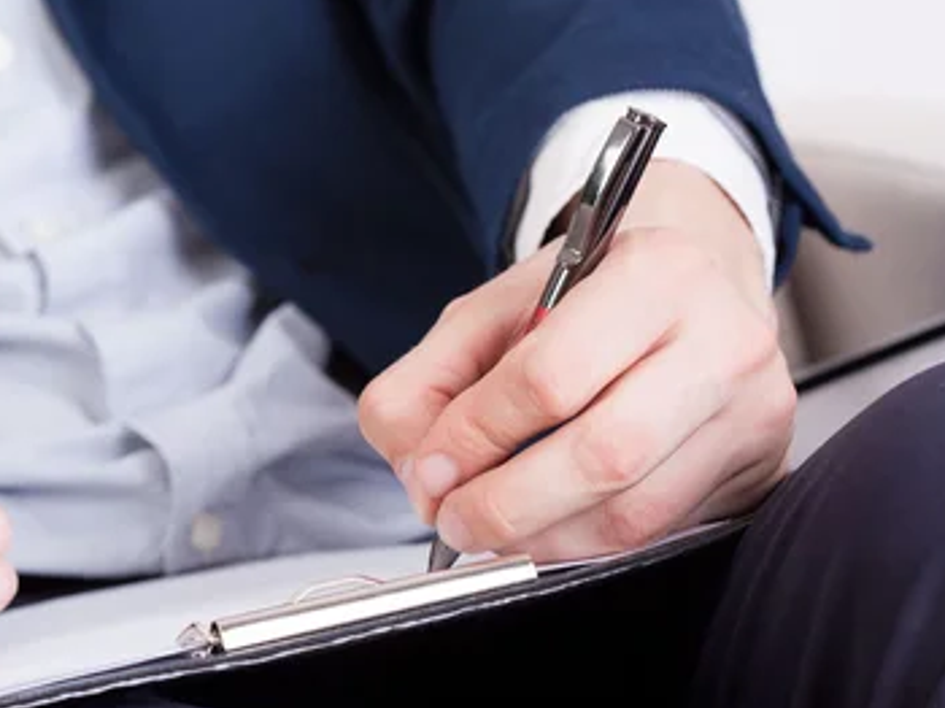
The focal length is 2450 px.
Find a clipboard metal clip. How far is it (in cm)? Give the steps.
Location: (355, 606)
Edges: (179, 644), (535, 566)
Size in pixels = √((535 - 179)² + (644 - 566)²) = 364 px
Physical size ≈ 9.4 cm
Distance from the camera = focal length × physical size / size in pixels = 2450 × 9.4 / 364 = 63.3 cm
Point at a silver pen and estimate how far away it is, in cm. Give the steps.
Location: (584, 239)
Edges: (433, 568), (643, 114)
Size in pixels = √((643 - 433)² + (568 - 114)²) = 500 px
Physical size ≈ 14.0 cm
Distance from the camera = focal length × physical size / size in pixels = 2450 × 14.0 / 500 = 68.6 cm
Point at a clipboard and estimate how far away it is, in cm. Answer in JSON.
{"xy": [144, 639], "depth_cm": 66.3}
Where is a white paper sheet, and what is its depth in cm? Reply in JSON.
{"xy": [106, 625], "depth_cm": 72.4}
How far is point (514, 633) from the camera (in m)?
0.74
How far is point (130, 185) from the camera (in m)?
0.97
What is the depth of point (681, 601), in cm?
75.0
